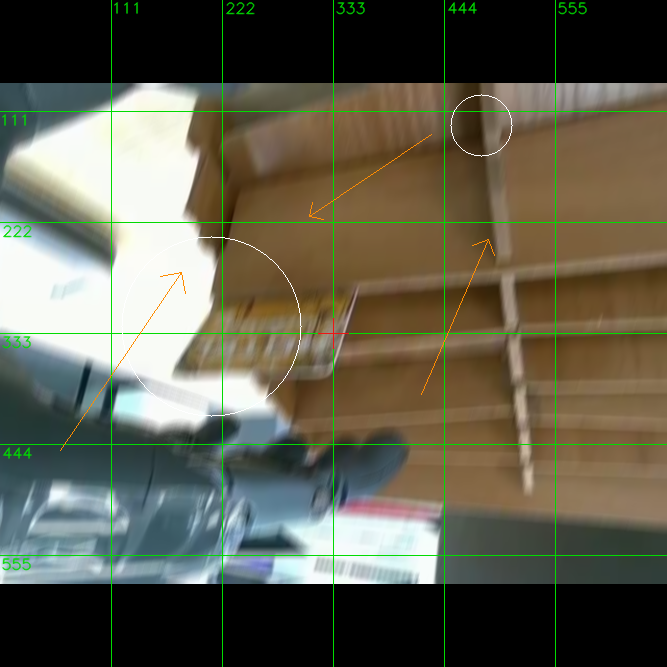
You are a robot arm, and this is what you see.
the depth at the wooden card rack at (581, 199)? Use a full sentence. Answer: In this image, the depth of the wooden card rack at (581, 199) is roughly 13.0 centimetres.
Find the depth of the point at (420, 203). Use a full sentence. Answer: From the viewpoint of this photo, the point at (420, 203) is 14.8 centimetres away.
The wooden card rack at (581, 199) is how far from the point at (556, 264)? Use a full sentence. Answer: The point at (556, 264) and the wooden card rack at (581, 199) are 2.1 centimetres apart.
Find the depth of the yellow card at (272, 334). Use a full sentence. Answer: The yellow card at (272, 334) appears at a camera distance of 14.0 centimetres.
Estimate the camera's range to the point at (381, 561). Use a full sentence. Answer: The z-distance from the camera to the point at (381, 561) is 691.8 centimetres.
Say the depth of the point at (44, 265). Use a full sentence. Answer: The point at (44, 265) is at a depth of 25.6 centimetres.
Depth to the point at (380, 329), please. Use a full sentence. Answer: Seen from the camera, the point at (380, 329) lies at a depth of 16.4 centimetres.
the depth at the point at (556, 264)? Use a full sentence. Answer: Along the camera's viewing axis, the point at (556, 264) is 12.5 centimetres out.
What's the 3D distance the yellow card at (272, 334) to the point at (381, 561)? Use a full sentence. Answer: The yellow card at (272, 334) and the point at (381, 561) are 766.4 centimetres apart.
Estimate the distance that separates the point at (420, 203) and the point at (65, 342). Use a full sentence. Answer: The straight-line distance between the point at (420, 203) and the point at (65, 342) is 44.2 centimetres.
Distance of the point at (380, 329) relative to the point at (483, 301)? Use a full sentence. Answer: The estimated distance from the point at (380, 329) to the point at (483, 301) is 3.5 centimetres.
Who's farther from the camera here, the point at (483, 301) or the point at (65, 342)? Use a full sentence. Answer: Comparing the point at (483, 301) with the point at (65, 342), the object at greater depth is the point at (65, 342).
